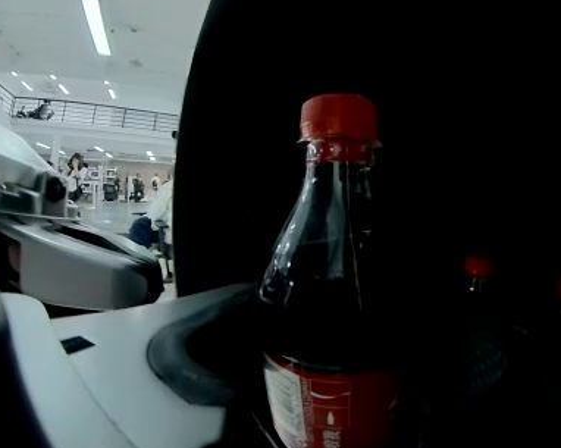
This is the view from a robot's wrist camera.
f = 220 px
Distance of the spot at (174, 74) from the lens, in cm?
315.4 cm
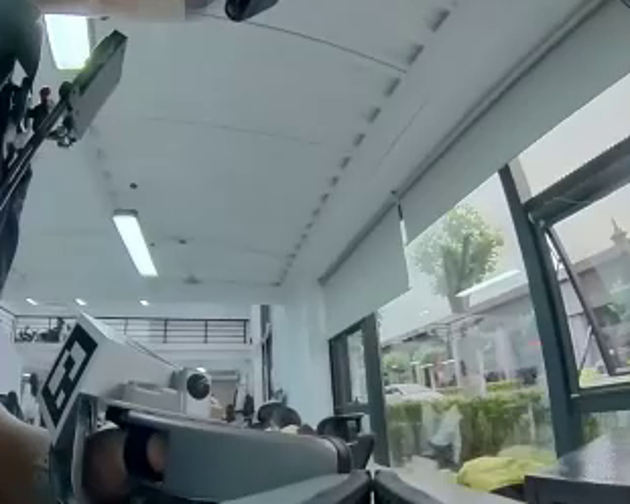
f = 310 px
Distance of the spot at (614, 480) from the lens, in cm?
18.7 cm
